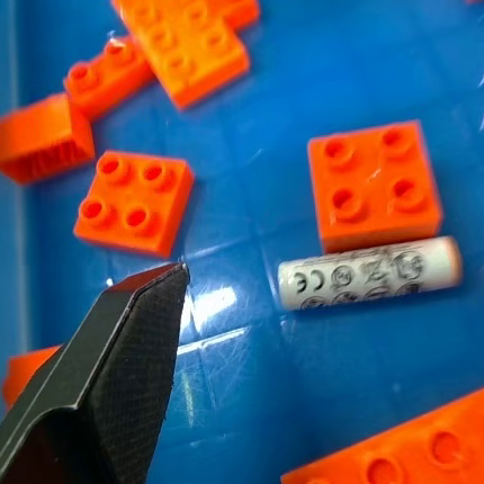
### What's the camera depth reading for the batteries (mm)?
121

### Sanity check: how long is the batteries really (mm)?
50

### How wide is the batteries, so I know how far to open the claw (mm)?
14

### What is the depth value of the square orange brick (mm)?
127

